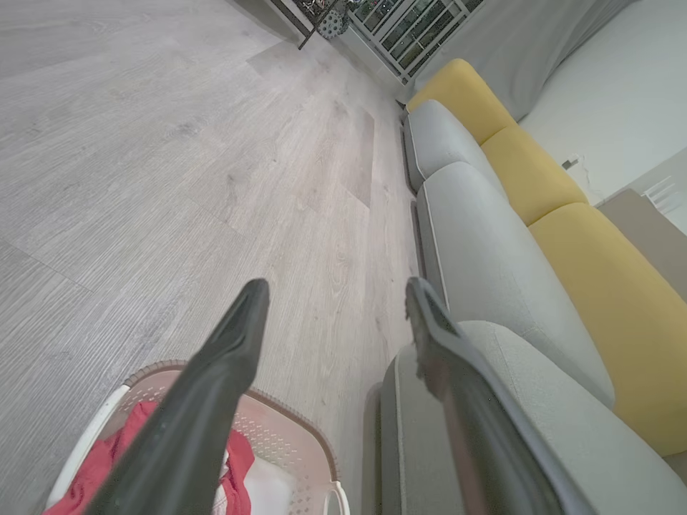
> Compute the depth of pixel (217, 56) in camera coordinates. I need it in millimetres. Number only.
1235
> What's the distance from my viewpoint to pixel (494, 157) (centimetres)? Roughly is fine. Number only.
248
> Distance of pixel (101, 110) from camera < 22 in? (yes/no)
No.
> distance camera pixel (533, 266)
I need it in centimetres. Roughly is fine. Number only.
118
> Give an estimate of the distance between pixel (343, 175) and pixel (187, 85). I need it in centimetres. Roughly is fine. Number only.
63
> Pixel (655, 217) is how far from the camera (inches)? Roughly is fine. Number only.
66
